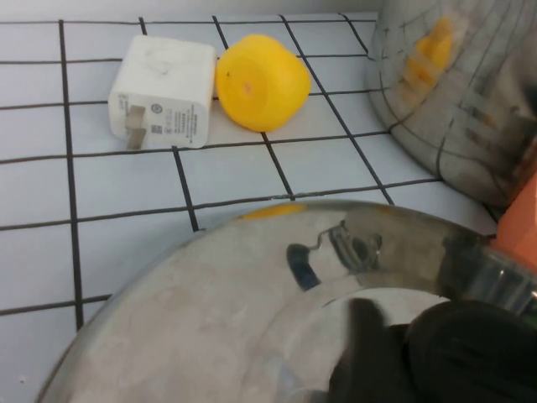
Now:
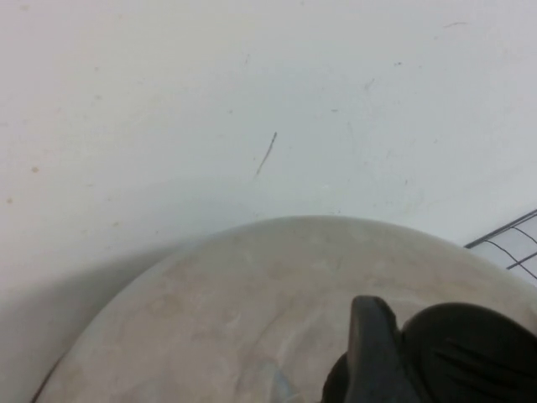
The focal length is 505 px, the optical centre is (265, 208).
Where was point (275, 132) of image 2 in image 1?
out of view
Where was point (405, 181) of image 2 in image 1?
out of view
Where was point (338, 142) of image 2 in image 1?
out of view
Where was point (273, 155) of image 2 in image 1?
out of view
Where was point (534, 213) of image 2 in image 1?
out of view
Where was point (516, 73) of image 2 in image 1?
out of view
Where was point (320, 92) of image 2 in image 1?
out of view
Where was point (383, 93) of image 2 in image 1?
out of view
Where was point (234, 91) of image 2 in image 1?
out of view
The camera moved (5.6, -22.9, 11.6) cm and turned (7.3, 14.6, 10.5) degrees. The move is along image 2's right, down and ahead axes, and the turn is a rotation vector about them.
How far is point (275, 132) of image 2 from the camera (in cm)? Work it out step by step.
Match in image 1: out of view, so can't triangulate
Depth ≈ 25.7 cm
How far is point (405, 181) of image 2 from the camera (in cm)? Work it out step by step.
Match in image 1: out of view, so can't triangulate
Depth ≈ 35.4 cm
